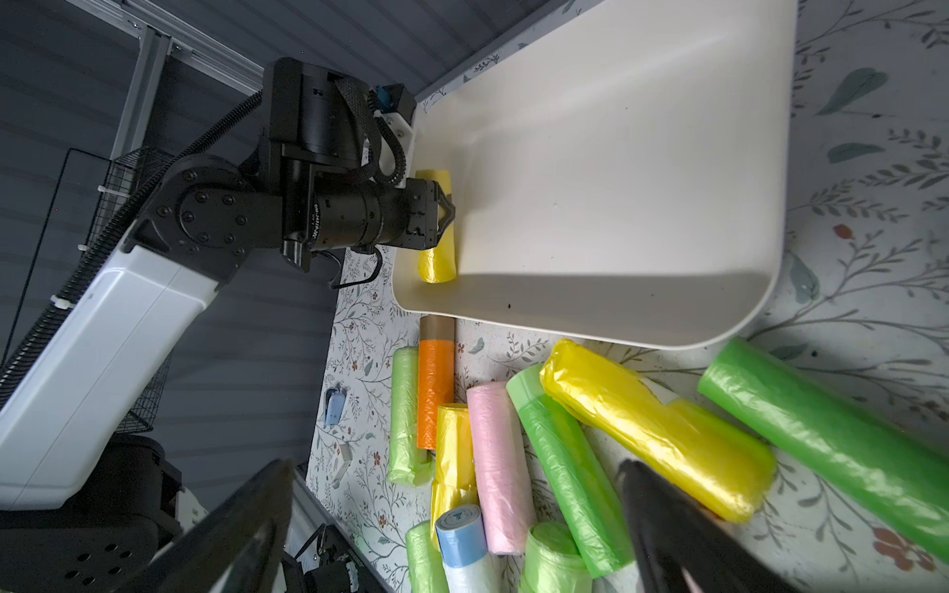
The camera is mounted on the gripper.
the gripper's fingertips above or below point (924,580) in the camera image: Above
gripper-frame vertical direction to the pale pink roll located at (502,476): Down
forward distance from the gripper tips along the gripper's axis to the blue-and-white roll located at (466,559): 9.9 centimeters
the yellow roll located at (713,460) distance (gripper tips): 18.7 centimeters
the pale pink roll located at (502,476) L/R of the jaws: Right
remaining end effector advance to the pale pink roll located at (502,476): 13.6 centimeters
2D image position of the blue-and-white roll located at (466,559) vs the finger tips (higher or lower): Lower
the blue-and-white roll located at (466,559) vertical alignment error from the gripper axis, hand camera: Down: 23.5 centimeters
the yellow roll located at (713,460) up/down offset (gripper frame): Down: 8.5 centimeters
